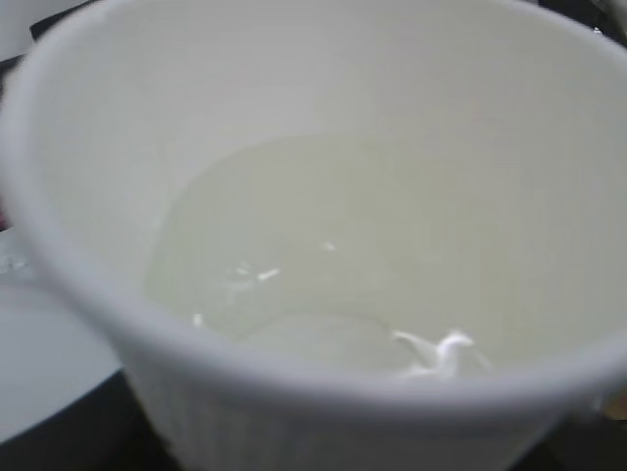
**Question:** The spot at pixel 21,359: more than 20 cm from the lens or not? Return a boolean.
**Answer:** True

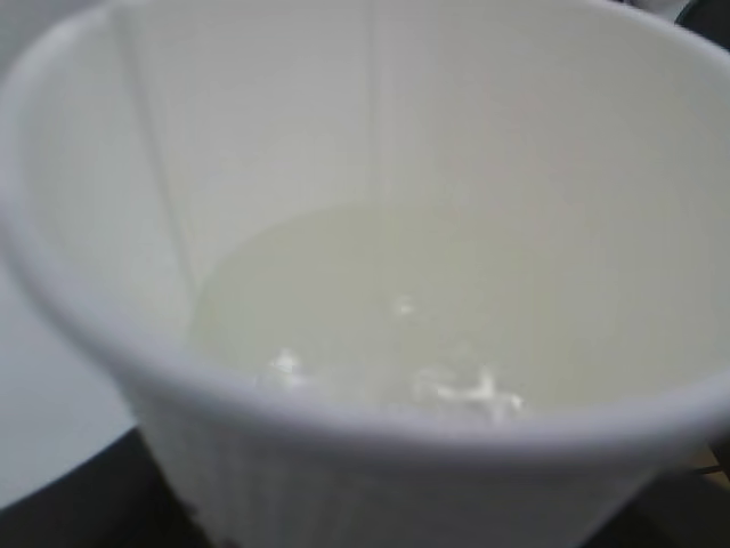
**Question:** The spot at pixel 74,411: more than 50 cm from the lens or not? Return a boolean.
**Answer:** False

